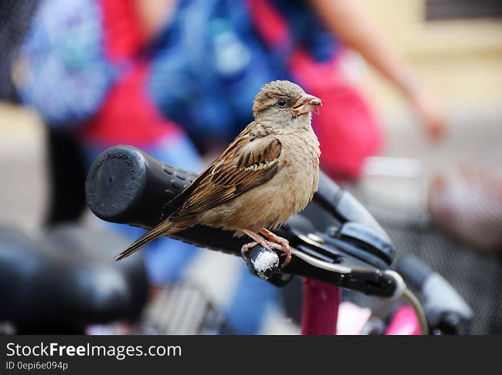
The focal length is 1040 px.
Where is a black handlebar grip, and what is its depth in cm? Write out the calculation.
Position in the image: (146, 195)
Opposite edges: (91, 166), (241, 246)
Apparent size = √((241 − 91)² + (246 − 166)²) = 170 px
True size ≈ 9.2 cm
Depth = focal length × true size / apparent size = 1040 × 9.2 / 170 = 56.3 cm
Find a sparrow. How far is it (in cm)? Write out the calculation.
Position in the image: (254, 174)
Opposite edges: (121, 258), (319, 99)
Apparent size = √((319 − 121)² + (258 − 99)²) = 254 px
True size ≈ 14.5 cm
Depth = focal length × true size / apparent size = 1040 × 14.5 / 254 = 59.4 cm
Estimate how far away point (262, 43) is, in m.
0.740
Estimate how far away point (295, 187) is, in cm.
59.6
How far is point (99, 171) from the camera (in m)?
0.563
